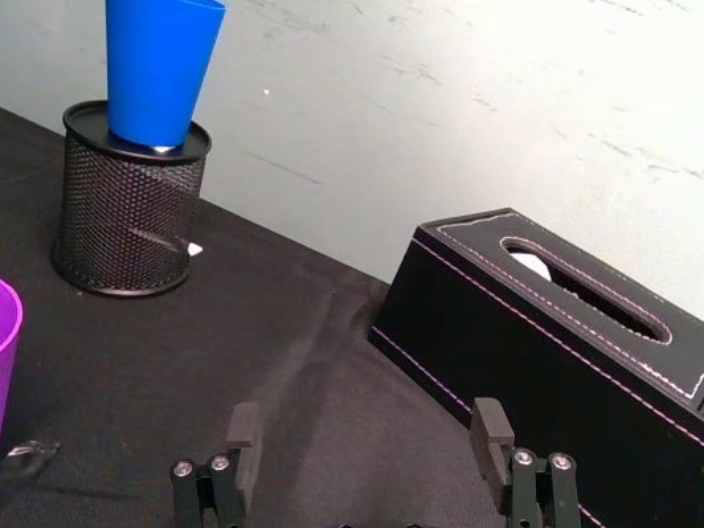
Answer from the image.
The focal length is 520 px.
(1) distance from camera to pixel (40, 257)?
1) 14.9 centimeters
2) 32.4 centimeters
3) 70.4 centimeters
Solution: 2) 32.4 centimeters
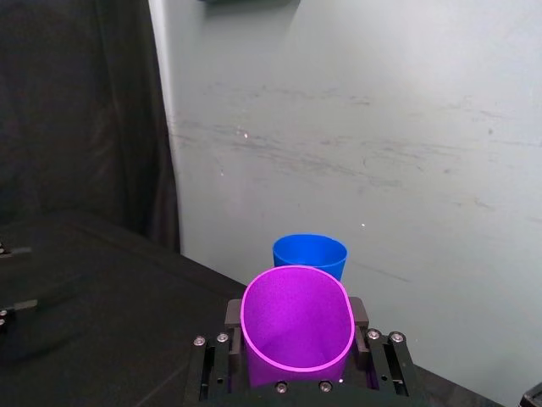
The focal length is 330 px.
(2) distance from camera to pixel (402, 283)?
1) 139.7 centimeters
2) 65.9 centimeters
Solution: 2) 65.9 centimeters
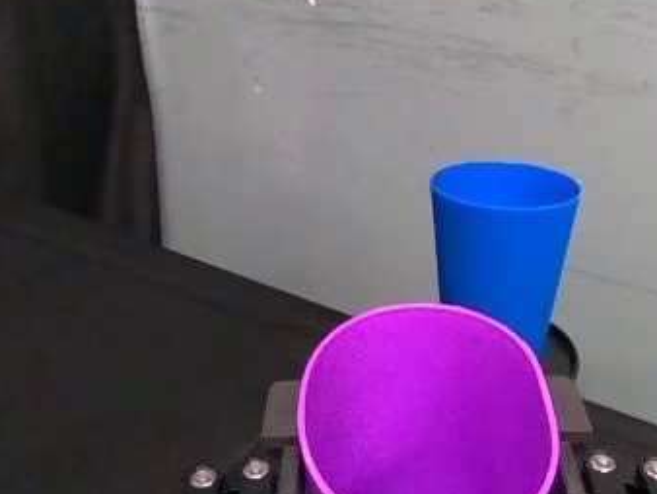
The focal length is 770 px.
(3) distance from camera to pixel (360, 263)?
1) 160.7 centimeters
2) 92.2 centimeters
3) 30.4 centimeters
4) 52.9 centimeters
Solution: 2) 92.2 centimeters
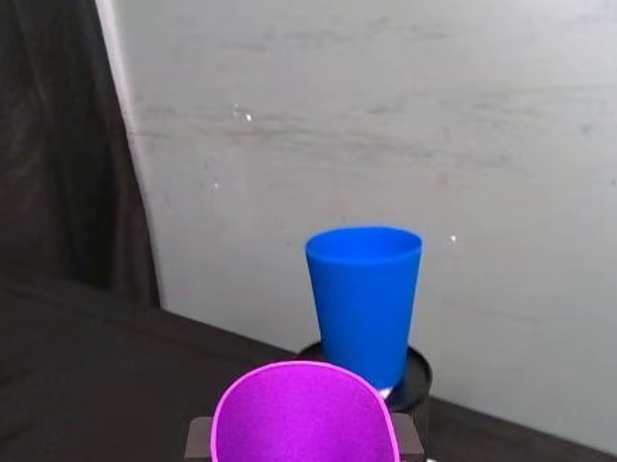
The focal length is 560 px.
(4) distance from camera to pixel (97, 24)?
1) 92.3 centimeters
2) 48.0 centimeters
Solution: 1) 92.3 centimeters
